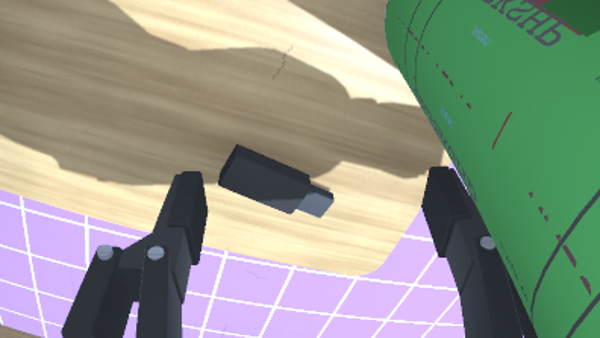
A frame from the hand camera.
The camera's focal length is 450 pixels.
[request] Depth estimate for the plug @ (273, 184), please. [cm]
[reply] The depth is 15.4 cm.
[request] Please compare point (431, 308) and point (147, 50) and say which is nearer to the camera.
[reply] Point (147, 50), by the look of it.
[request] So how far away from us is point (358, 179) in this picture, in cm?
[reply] I'd estimate 16.7 cm.
